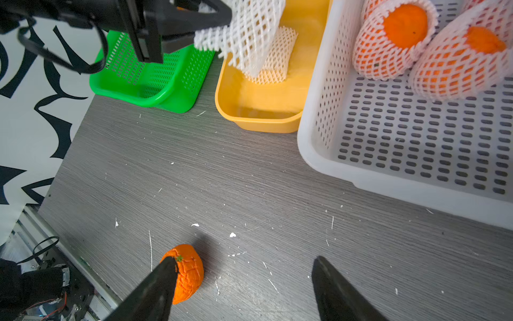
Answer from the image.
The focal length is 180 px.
forward gap from the fingertips along the approach axis to the yellow plastic tub near <260, 107>: 28.0 cm
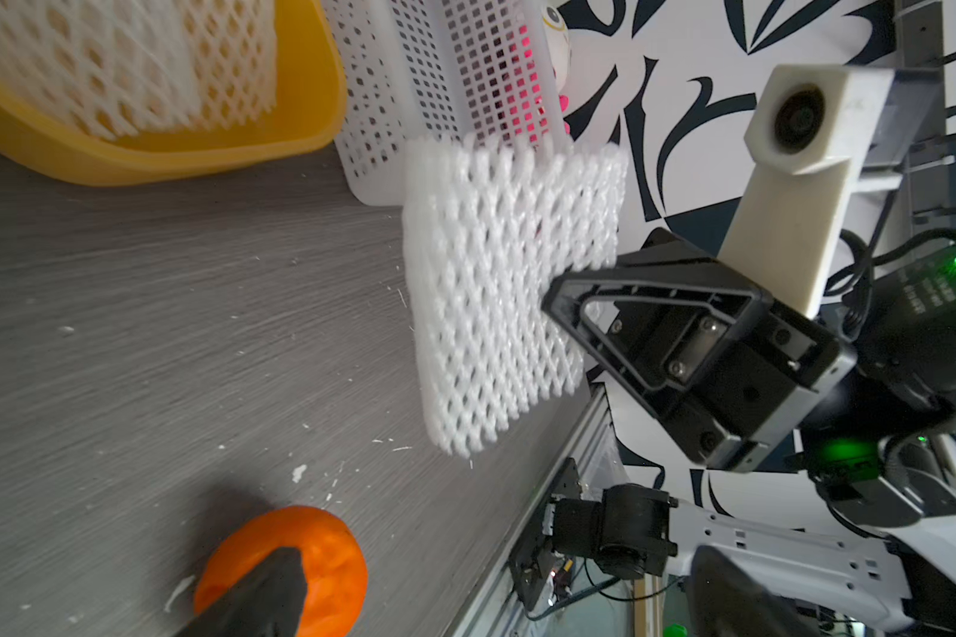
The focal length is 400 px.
forward gap from the fingertips along the approach axis to the yellow tub near <27, 123>: 8.0 cm
